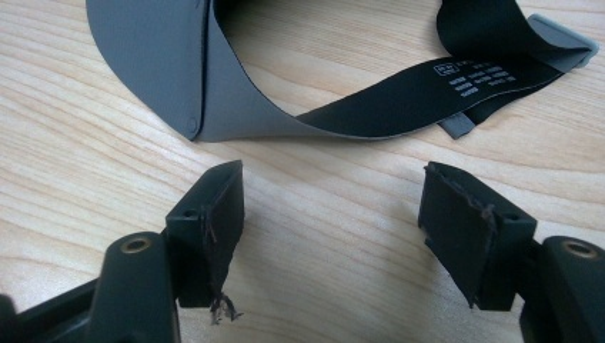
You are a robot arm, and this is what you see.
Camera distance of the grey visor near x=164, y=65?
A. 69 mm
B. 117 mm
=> B
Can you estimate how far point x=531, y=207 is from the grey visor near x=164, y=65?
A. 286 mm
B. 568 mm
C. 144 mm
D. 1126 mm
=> C
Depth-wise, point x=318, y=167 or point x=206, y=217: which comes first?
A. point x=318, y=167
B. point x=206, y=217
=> B
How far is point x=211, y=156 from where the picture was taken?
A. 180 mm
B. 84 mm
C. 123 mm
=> C
